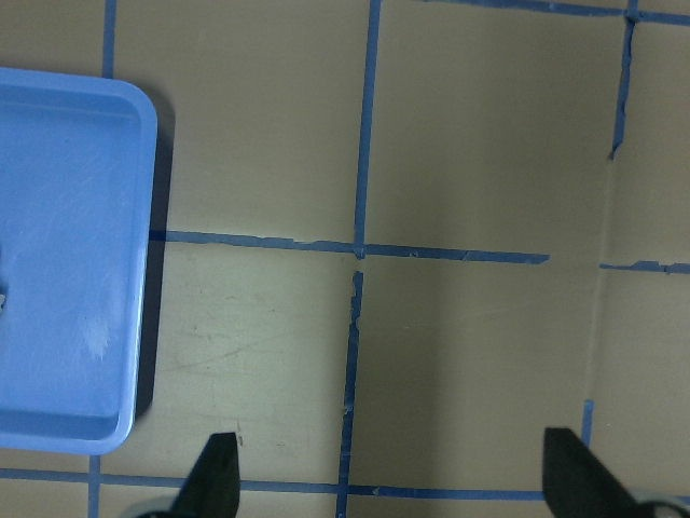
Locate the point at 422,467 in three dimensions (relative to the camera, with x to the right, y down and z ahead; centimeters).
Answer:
(7.4, 20.5, 49.6)

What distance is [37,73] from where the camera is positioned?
16.81 inches

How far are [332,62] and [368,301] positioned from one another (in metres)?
0.226

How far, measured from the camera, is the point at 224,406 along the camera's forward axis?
0.482 m

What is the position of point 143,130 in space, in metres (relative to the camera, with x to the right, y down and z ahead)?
(-0.176, -0.113, 0.431)

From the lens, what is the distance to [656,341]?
1.635ft

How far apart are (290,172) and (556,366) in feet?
1.057

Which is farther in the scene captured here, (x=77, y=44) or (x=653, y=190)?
(x=653, y=190)

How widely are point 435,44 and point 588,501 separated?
43.4cm

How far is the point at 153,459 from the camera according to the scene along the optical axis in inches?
18.99

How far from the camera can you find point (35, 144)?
45.5cm

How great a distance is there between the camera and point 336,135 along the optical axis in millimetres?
468

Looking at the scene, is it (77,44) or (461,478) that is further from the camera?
(461,478)

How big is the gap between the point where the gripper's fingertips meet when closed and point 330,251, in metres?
0.324

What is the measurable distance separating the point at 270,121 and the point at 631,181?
35.2 centimetres

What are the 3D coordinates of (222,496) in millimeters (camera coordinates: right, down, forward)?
(-32, 61, 129)

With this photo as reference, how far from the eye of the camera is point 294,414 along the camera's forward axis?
48.6 cm

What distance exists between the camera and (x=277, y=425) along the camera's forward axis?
486mm

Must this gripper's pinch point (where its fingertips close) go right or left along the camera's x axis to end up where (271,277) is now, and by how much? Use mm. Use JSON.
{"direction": "left", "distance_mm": 85}

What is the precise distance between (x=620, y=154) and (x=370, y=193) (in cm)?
24.5

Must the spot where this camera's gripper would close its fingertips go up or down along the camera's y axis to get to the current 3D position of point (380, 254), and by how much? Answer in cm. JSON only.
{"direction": "up", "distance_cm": 6.4}

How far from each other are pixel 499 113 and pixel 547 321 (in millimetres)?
206

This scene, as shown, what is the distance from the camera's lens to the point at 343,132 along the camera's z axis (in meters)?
0.468

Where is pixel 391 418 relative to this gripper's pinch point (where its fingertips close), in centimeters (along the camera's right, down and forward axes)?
(3.1, 9.7, 33.0)
